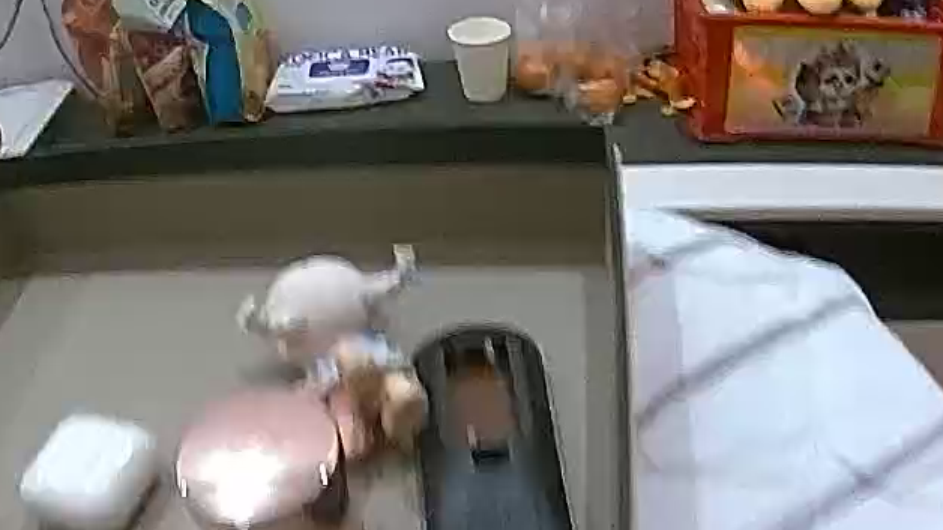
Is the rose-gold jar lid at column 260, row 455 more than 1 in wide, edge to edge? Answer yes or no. Yes
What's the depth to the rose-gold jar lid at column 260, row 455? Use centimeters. 24.9 cm
